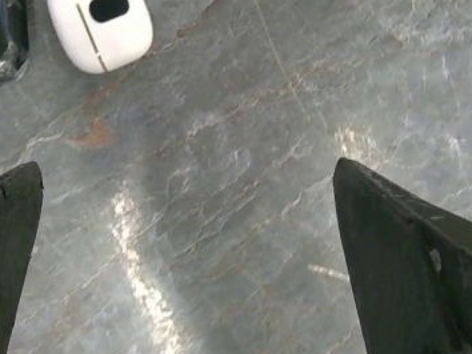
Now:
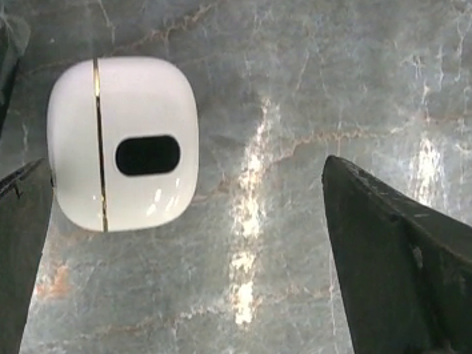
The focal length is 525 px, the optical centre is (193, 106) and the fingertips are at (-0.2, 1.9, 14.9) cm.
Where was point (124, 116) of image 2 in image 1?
out of view
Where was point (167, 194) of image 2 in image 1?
[132, 29]
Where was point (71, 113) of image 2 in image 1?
[59, 1]
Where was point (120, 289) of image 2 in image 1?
[139, 124]
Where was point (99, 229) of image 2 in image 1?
[101, 70]
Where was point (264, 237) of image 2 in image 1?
[224, 60]
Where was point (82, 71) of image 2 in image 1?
out of view
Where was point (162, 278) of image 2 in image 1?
[164, 109]
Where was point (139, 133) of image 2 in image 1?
out of view
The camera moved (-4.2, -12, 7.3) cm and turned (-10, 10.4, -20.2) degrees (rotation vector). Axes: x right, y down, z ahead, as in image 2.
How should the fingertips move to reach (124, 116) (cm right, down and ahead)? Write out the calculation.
Match in image 1: out of view, so can't triangulate
Depth ≈ 14.8 cm
Right of the camera = (x - centre x) * depth / focal length = (124 - 193) * 14.8 / 525 = -1.9 cm
Down from the camera = (y - centre y) * depth / focal length = (116 - 106) * 14.8 / 525 = 0.3 cm
From the fingertips = (right, down, depth) - fingertips = (-1.9, 0.3, 14.8) - (-0.2, 1.9, 14.9) = (-1.7, -1.6, -0.1) cm
Between the fingers? maybe
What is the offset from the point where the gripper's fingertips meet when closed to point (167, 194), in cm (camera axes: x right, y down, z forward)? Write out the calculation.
Match in image 1: (132, 29)
Lens distortion: small
Without the rotation = (132, 29) rotated by (10, -10.4, 20.2) degrees = (79, -106)
Parallax in y = -106 - 194 = -300 px
Pixels from centre = -106 - 106 = -212 px
Depth = (focal length * move down - pixels from centre * move ahead) / parallax = (525 * (-12) - (-212) * 7.3) / (-300) = (-6300 - (-1547.6)) / (-300) = -4752.4 / (-300) = 15.8 cm
Right of the camera = (x - centre x) * depth / focal length = (167 - 193) * 15.8 / 525 = -0.8 cm
Down from the camera = (y - centre y) * depth / focal length = (194 - 106) * 15.8 / 525 = 2.6 cm
From the fingertips = (right, down, depth) - fingertips = (-0.8, 2.6, 15.8) - (-0.2, 1.9, 14.9) = (-0.6, 0.7, 0.9) cm
Between the fingers? maybe
